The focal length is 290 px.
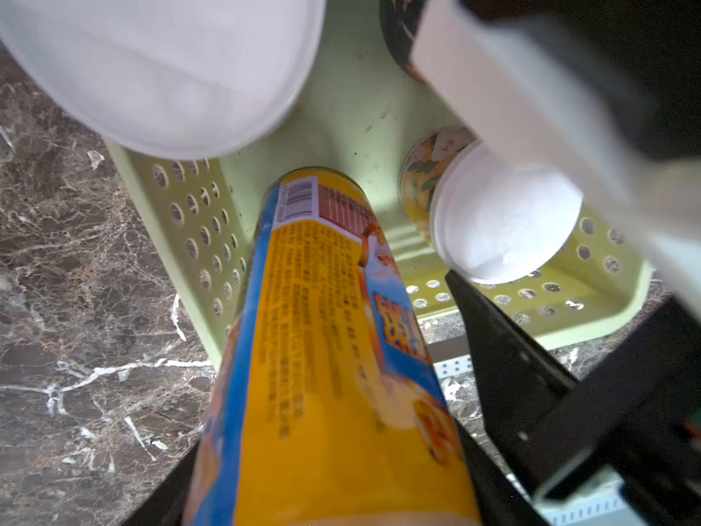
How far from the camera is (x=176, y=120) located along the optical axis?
0.213 ft

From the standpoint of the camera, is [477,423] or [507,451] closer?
[507,451]

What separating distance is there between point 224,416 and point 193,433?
25.7 cm

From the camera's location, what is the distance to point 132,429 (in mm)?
250

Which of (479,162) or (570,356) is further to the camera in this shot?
(570,356)

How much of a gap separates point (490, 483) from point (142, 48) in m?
0.115

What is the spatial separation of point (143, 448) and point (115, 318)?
132 millimetres

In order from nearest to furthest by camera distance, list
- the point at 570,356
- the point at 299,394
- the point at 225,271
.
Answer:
the point at 299,394 → the point at 225,271 → the point at 570,356

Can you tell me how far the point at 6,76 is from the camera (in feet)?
0.488

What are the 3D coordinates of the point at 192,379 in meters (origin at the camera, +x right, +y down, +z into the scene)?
(-0.131, 0.090, 0.238)

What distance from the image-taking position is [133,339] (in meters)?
0.217

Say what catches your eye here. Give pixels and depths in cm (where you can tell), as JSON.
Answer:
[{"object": "basket", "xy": [194, 226], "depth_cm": 13.1}, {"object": "upright yellow can", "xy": [326, 340]}]

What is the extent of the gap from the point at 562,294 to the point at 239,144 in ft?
0.609

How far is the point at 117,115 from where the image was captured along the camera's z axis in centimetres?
6.3

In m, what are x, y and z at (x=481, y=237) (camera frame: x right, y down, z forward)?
(0.055, -0.010, 0.127)

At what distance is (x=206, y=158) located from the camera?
0.069 metres

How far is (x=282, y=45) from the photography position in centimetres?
6.0

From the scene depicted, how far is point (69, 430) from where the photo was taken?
0.242 m
